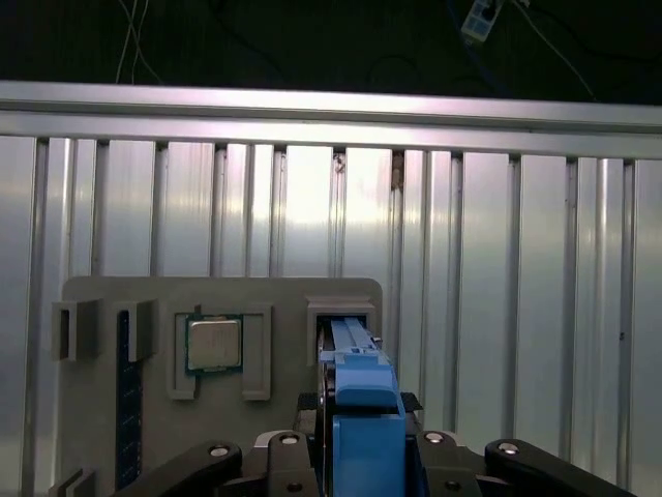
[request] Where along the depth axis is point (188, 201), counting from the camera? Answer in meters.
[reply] Approximately 0.277 m.
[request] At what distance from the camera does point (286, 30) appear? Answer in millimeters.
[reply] Depth: 1113 mm.
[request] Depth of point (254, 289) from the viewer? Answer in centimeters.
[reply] Around 26.5 cm.
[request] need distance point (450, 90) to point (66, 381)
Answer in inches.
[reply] About 44.4 in, straight-line.
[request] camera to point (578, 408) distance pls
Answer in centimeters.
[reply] The depth is 27.8 cm.
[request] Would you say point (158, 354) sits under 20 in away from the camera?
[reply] yes
